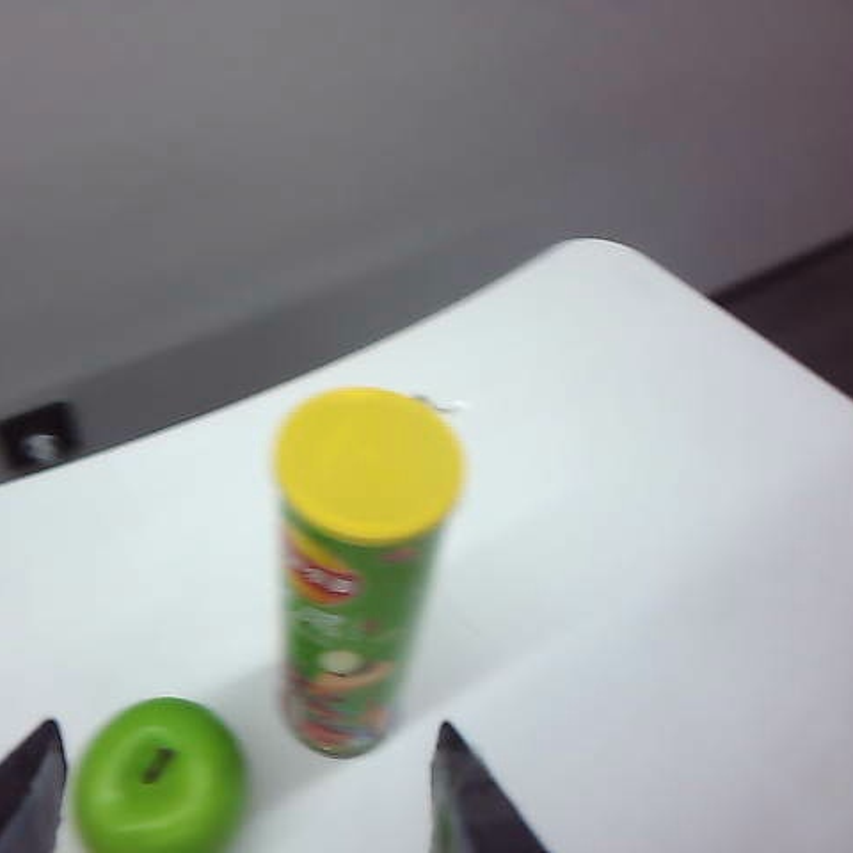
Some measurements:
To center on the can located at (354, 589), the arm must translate right.
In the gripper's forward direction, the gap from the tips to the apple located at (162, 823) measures 157 mm.
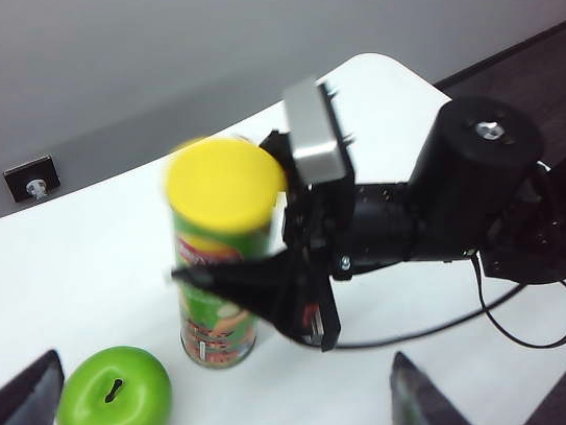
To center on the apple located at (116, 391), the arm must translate left.
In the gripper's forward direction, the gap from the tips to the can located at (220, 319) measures 177 mm.
